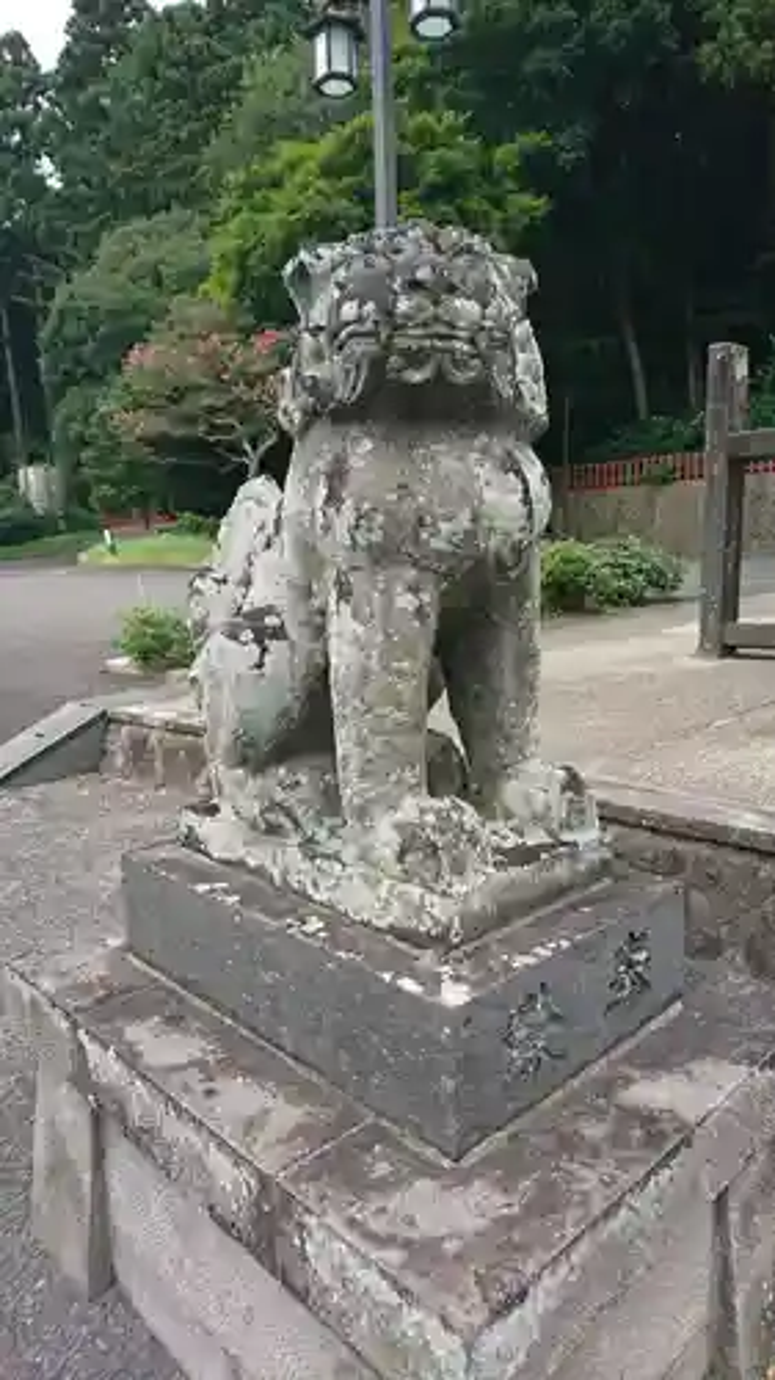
How far is the stone base block at 412,997 from me, looking through this camera?

around 1.66 m

Estimate the distance that separates the stone komainu statue at 387,594 and the stone base block at 412,997.

around 0.51 m

Distance of the surface at 638,917 from the lens?

around 1.88 m

What is the distance between the camera and the stone komainu statue?

around 1.79 m

